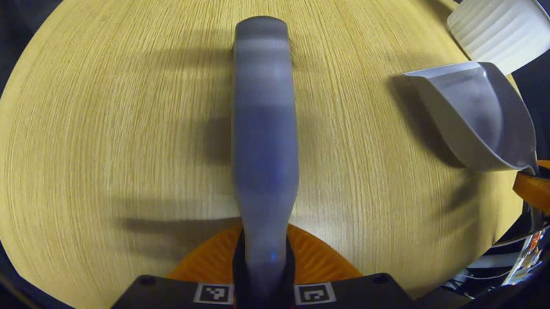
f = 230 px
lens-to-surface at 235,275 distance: 8.3 centimetres
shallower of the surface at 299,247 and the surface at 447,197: the surface at 299,247
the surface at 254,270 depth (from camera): 9.1 centimetres
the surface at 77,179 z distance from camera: 12.2 centimetres
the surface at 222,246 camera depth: 10.3 centimetres
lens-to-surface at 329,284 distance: 7.2 centimetres
